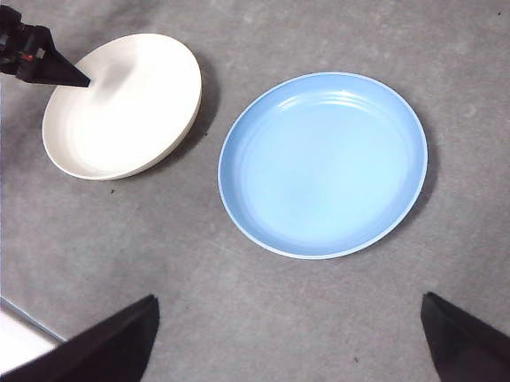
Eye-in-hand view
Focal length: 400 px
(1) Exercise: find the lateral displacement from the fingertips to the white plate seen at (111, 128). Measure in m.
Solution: left 0.216 metres
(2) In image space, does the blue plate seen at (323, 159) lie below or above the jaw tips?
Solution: above
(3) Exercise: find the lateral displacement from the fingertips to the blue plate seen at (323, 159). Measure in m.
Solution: right 0.033 metres
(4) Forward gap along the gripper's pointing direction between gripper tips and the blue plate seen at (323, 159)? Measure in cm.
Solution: 28.9 centimetres
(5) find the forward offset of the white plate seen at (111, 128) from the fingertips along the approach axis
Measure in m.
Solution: 0.382 metres
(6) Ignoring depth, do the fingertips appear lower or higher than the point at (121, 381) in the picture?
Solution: higher
